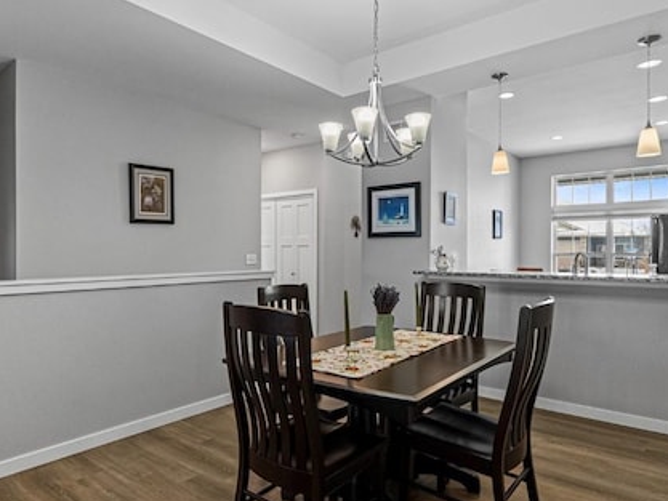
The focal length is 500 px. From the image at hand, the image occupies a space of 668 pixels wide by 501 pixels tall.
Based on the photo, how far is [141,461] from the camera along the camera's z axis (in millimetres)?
2869

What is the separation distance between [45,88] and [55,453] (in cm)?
237

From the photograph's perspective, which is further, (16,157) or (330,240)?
(330,240)

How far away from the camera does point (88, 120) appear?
362cm

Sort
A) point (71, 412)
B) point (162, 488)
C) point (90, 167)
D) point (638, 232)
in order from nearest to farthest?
point (162, 488) → point (71, 412) → point (90, 167) → point (638, 232)

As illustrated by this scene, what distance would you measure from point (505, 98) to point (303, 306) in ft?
11.0

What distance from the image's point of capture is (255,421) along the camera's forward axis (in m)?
1.89

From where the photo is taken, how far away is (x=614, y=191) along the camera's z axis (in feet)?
24.5

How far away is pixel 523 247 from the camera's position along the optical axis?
818cm

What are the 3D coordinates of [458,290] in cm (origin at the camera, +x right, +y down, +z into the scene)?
(75, 24, 305)

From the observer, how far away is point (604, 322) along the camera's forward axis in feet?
11.7

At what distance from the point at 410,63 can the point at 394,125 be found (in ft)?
2.49

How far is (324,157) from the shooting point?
5930 mm

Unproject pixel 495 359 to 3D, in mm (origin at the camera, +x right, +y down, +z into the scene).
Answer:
(740, 501, 2323)

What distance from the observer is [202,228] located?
4.44 m

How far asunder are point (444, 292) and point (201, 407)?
2032mm

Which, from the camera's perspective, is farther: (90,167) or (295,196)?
(295,196)

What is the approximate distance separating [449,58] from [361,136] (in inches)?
55.7

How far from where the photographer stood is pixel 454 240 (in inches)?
180

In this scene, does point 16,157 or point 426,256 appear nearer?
point 16,157

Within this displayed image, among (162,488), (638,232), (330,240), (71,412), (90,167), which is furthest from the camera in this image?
(638,232)

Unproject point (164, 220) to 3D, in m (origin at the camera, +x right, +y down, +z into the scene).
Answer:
(-1.40, -0.25, 4.09)

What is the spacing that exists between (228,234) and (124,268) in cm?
109
